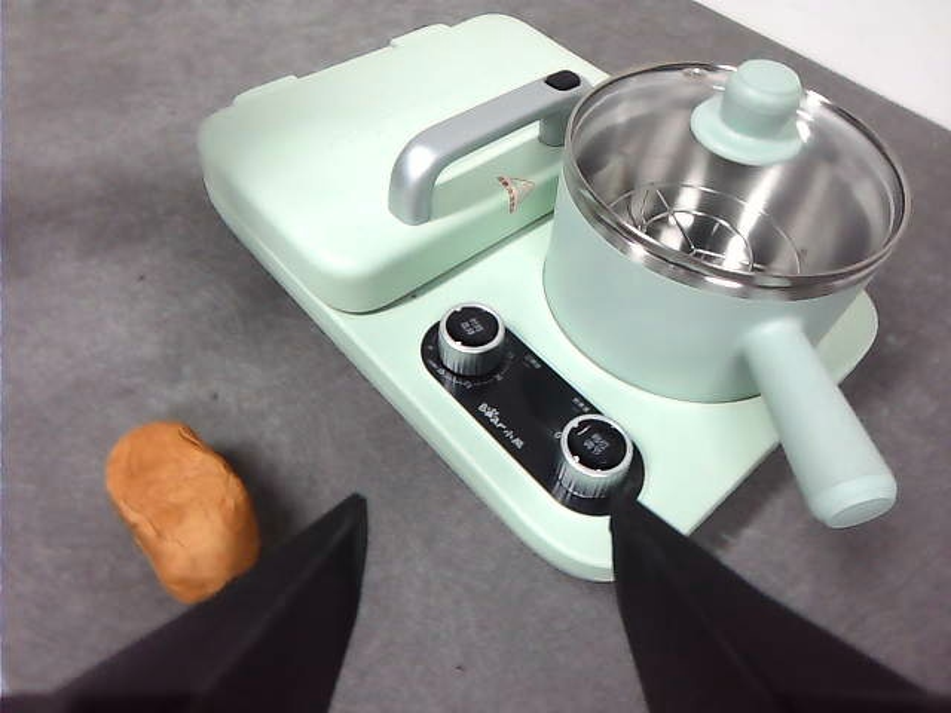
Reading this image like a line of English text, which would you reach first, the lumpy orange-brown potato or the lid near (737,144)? the lumpy orange-brown potato
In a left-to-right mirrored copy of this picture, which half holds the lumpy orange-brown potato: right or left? right
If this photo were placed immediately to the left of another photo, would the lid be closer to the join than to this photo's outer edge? yes
